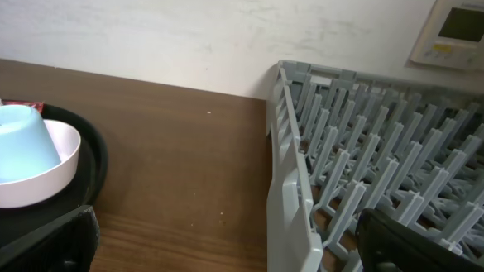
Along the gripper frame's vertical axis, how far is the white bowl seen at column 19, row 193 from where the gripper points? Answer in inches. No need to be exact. 4 inches down
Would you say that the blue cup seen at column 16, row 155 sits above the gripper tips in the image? Yes
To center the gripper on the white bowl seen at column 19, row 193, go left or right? Left
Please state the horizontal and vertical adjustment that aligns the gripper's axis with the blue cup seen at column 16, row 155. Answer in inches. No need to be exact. 8 inches to the left, 3 inches down
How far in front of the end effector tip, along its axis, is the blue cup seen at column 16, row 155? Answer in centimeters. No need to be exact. Approximately 15 centimeters
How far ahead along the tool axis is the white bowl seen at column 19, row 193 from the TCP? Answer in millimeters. Approximately 139 millimeters
